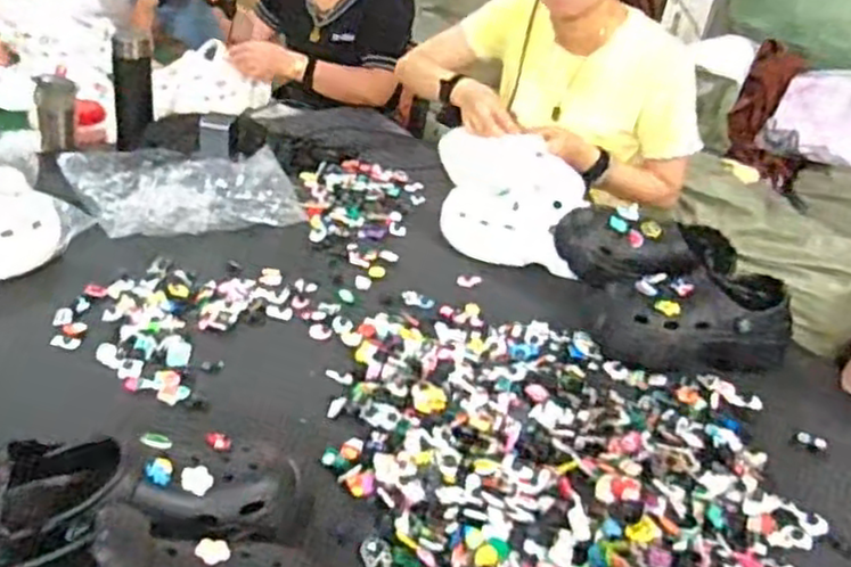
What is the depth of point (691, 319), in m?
0.932
